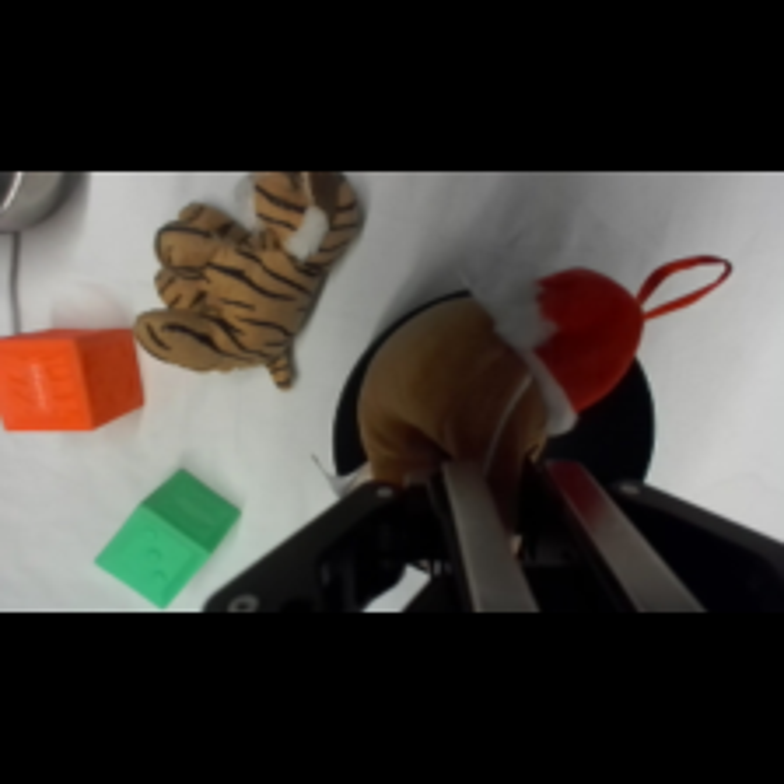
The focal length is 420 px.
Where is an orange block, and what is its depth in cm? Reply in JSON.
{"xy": [71, 376], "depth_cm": 24.1}
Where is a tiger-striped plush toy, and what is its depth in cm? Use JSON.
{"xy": [246, 281], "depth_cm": 21.6}
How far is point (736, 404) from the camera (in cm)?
28.6
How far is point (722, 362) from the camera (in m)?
0.280
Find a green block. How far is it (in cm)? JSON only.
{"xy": [166, 533], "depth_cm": 26.4}
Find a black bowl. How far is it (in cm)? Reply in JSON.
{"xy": [635, 439], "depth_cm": 24.0}
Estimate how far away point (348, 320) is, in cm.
27.9
